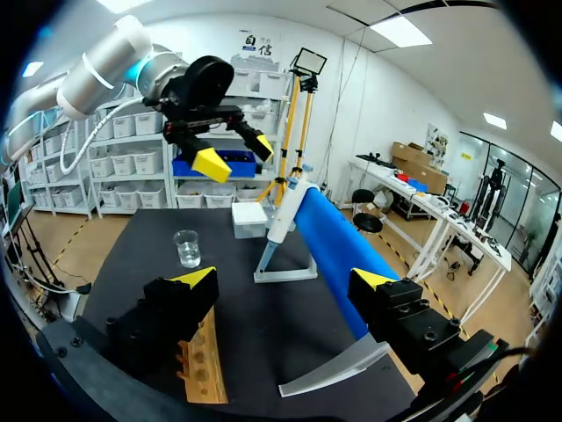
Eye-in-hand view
- For this image, determine the depth of pixel 267,181.
- 2.30 meters.
- camera to pixel 143,240 distance pls
- 0.47 meters.
- Give the depth of pixel 338,200 relative to the camera.
- 2.95 meters.
- Between pixel 244,83 and pixel 278,363, which is further from where the shot was taken?
- Pixel 244,83.
